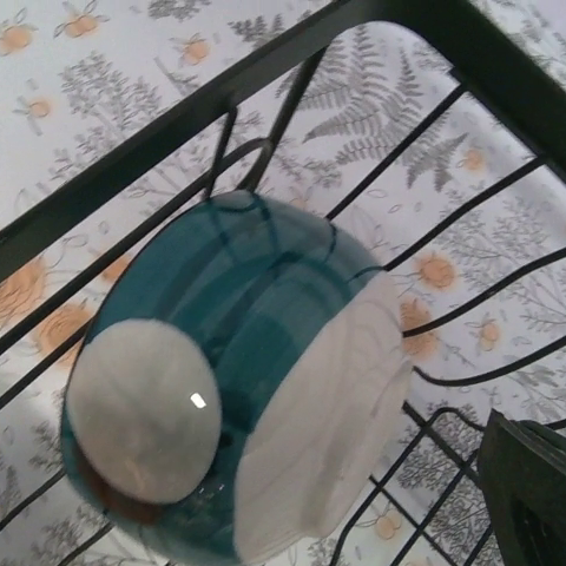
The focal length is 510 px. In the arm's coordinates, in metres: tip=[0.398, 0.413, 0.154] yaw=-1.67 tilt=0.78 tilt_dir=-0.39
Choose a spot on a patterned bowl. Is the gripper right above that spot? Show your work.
Patterned bowl: pixel (238, 383)
Where the gripper would land: (218, 464)
Gap right in the picture ≈ 0.003 m
Gap up in the picture ≈ 0.017 m
Picture right, in the arm's axes = (cos(yaw), sin(yaw)) = (cos(-1.67), sin(-1.67)) = (-0.099, -0.995)
Picture up, in the arm's axes = (-sin(yaw), cos(yaw)) = (0.995, -0.099)
Move = gap right × picture right + gap up × picture up = 0.003 × (-0.099, -0.995) + 0.017 × (0.995, -0.099) = (0.017, -0.005) m
Target = tip + move = (0.398, 0.413) + (0.017, -0.005) = (0.415, 0.408) m
Length of the move = √(0.017² + (-0.005)²) = 0.018 m
Lined up (within 0.02 m)? 0.018 < 0.02, so yes
